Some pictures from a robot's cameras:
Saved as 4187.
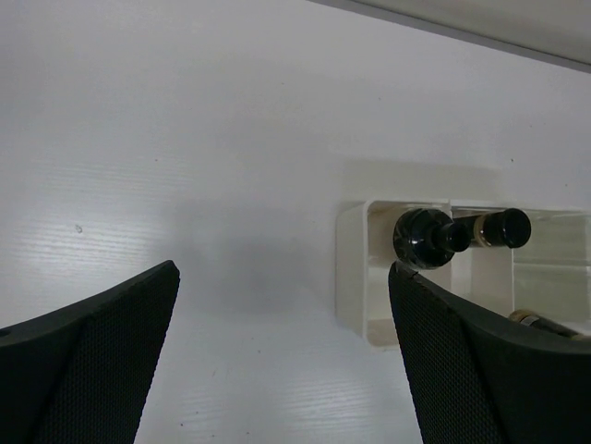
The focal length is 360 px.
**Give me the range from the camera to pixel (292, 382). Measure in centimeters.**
40.0

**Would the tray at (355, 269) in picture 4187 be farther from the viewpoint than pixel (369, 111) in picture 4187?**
no

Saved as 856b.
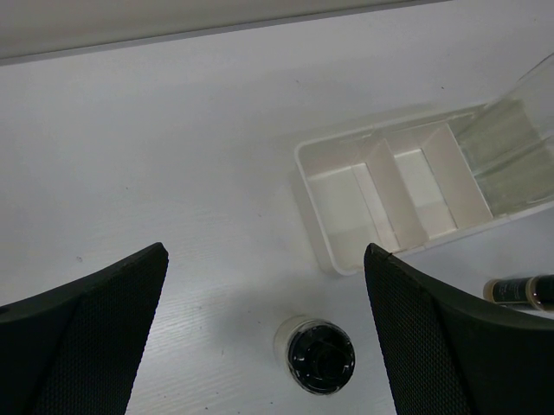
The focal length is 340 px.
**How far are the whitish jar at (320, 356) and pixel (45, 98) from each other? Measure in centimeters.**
45.8

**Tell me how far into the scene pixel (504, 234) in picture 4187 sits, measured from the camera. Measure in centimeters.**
36.2

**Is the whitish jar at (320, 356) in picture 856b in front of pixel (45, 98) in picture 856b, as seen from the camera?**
yes

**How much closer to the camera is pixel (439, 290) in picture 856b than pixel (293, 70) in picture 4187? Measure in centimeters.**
32.5

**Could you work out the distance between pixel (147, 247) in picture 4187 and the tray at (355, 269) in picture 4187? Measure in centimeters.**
20.8

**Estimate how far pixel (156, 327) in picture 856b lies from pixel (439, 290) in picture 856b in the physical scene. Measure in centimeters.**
35.0

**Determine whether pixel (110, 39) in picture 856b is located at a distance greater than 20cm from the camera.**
yes

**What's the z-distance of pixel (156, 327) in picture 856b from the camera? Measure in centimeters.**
37.4

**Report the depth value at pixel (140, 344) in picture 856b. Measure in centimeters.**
12.1

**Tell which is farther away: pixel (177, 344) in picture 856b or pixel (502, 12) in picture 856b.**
pixel (502, 12) in picture 856b

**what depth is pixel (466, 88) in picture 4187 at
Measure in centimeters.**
49.3

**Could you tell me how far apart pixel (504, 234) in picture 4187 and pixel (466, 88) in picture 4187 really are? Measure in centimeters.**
23.7

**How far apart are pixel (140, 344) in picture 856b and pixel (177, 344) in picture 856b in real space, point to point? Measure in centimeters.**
27.6

